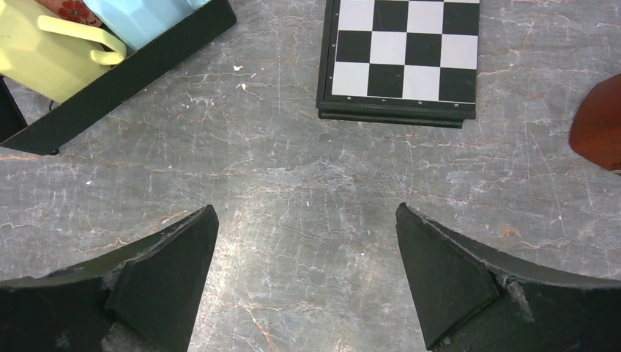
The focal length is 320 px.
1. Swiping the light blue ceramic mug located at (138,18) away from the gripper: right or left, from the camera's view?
Left
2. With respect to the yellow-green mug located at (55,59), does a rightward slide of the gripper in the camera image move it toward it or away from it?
Away from it
